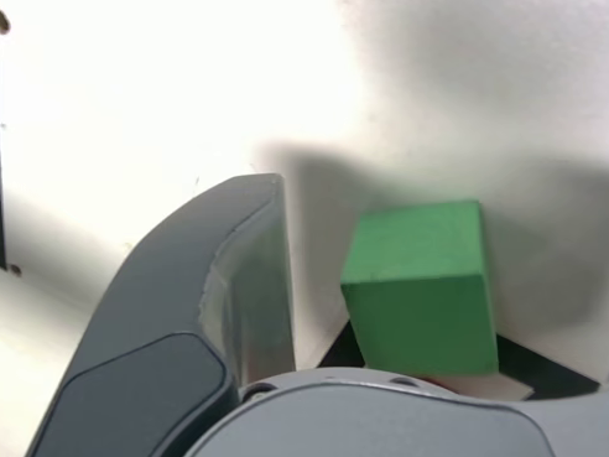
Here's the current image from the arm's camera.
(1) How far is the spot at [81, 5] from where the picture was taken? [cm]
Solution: 15.8 cm.
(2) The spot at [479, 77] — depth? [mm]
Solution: 140 mm.
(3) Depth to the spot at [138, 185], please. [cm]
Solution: 19.6 cm.
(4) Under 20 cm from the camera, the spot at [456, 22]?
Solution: Yes.
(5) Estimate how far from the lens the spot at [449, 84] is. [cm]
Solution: 14.4 cm.
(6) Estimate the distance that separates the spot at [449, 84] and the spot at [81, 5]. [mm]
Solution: 124 mm.
